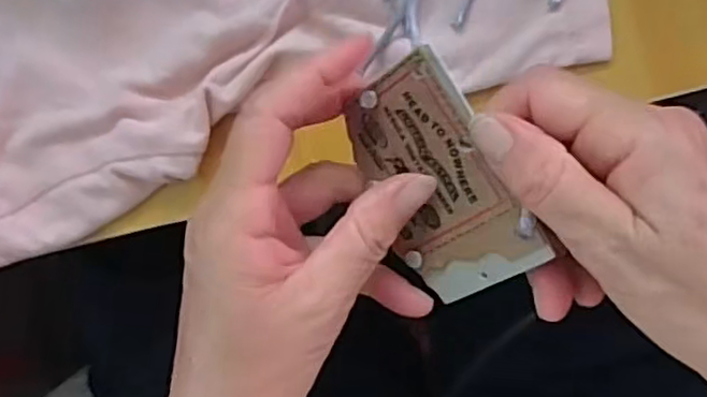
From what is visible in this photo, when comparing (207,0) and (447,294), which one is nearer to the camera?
(447,294)

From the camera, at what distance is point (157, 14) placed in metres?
0.322

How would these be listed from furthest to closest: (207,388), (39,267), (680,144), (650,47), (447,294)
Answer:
(39,267) > (650,47) > (447,294) > (207,388) > (680,144)

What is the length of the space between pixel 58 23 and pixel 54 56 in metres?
0.016

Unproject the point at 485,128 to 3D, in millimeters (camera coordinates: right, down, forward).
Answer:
(43, -23, 229)

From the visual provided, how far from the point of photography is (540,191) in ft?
0.706

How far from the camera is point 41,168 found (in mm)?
328

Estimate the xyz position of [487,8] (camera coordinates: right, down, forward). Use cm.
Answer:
(5.8, -8.2, 30.0)

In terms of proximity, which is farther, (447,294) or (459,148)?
(447,294)

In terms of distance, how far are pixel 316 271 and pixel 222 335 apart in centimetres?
3.7

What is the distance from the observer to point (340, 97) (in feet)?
0.848

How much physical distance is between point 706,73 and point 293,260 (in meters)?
0.190

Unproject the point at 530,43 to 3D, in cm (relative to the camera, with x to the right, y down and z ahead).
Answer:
(7.5, -6.6, 29.7)

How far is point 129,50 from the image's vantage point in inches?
12.80

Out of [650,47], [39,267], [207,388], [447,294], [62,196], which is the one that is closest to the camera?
[207,388]

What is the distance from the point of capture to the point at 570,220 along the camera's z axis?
21.3 cm

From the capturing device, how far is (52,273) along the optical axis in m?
0.707

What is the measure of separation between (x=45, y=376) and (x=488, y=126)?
2.035 feet

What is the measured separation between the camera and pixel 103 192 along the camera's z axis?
0.323m

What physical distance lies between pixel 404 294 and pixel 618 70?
132 mm

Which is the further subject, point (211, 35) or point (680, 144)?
point (211, 35)

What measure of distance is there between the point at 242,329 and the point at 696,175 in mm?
147

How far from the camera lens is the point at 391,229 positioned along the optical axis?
0.799 feet
